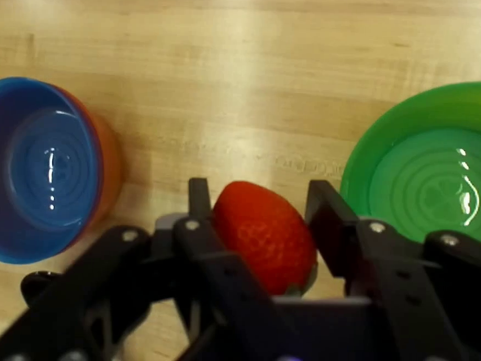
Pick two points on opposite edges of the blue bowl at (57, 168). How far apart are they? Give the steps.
Real size ≈ 11.9 cm
Edges: (23, 77), (23, 264)
Size in pixels = 264 - 77 = 187 px
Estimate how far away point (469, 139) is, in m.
0.229
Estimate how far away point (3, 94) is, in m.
0.268
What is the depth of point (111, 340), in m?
0.101
